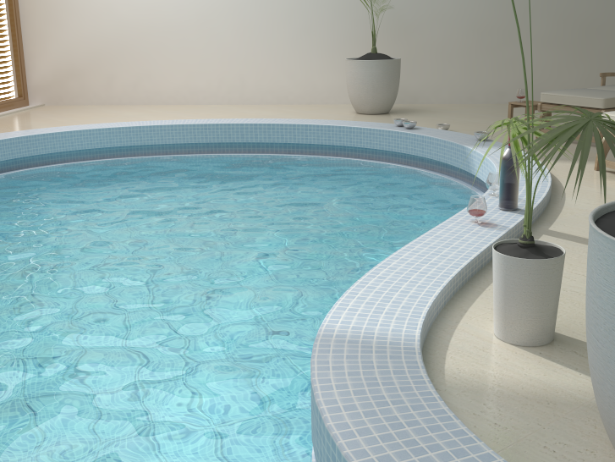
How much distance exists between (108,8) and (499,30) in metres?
5.16

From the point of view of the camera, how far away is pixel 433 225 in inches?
201

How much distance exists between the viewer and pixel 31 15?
10115 millimetres

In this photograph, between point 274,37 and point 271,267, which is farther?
point 274,37

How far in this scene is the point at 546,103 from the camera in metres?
6.86

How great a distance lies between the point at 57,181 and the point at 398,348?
16.4ft

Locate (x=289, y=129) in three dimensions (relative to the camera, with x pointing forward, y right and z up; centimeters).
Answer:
(769, -18, 105)

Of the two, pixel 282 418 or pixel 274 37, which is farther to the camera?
pixel 274 37

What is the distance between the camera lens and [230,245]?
4.73 meters

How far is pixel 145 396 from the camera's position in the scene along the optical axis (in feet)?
9.40

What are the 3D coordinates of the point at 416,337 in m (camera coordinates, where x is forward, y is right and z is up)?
(2.54, 0.37, -0.36)

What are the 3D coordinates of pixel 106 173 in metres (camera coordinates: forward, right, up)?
(7.03, -1.90, 0.55)

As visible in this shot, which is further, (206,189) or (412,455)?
(206,189)

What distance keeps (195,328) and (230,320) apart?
0.18 metres

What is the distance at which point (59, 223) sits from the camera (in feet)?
17.4

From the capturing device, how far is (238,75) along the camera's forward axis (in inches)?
395

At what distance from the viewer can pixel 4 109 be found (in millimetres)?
9808

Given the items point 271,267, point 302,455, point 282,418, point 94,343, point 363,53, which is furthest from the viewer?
point 363,53

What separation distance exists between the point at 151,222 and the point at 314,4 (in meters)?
5.35

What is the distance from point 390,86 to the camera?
28.6ft

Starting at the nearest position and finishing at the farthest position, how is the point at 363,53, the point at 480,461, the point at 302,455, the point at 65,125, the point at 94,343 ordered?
the point at 480,461 → the point at 302,455 → the point at 94,343 → the point at 65,125 → the point at 363,53

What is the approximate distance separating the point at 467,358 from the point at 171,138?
577cm

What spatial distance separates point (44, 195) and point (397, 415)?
4.86 meters
